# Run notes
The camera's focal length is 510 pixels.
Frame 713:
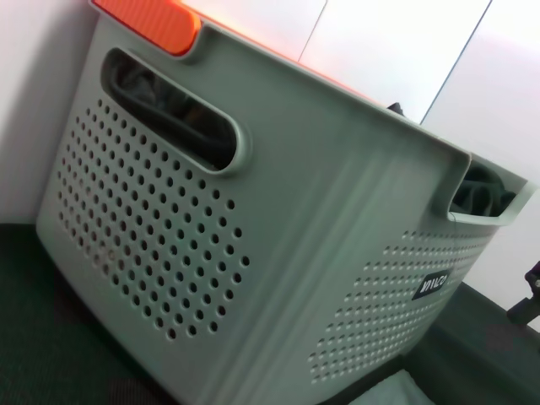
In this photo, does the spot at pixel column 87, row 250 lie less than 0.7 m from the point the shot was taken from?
Yes.

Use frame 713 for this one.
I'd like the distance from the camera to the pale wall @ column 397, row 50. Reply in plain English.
I'd say 0.683 m.

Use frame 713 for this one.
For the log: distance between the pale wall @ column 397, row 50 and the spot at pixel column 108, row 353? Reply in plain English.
The distance is about 0.551 m.

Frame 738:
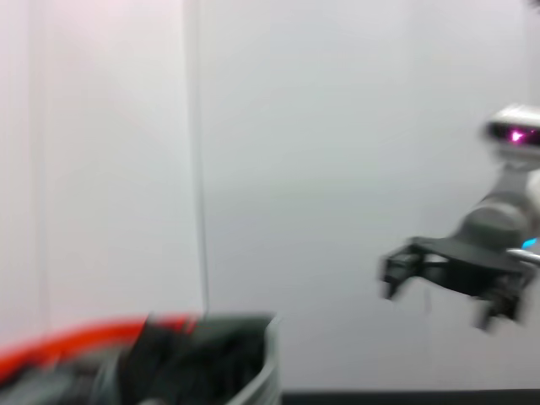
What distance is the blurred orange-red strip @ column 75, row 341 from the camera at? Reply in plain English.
I'd say 0.588 m.

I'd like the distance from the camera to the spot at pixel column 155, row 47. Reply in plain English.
0.867 m.

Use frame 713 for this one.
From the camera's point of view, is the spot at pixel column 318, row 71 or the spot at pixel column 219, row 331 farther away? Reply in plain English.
The farther one is the spot at pixel column 318, row 71.

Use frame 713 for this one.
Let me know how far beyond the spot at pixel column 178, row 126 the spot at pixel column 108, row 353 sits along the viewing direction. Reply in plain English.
Around 0.041 m, I think.

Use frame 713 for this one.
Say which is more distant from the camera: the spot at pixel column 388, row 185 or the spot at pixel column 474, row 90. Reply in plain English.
The spot at pixel column 474, row 90 is deeper.

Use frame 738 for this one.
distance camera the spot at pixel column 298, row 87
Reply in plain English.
Approximately 0.896 m.

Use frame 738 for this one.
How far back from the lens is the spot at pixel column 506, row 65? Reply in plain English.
I'd estimate 0.824 m.

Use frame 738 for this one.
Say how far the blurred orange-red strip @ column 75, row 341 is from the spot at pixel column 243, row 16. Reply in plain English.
Straight line: 0.618 m.

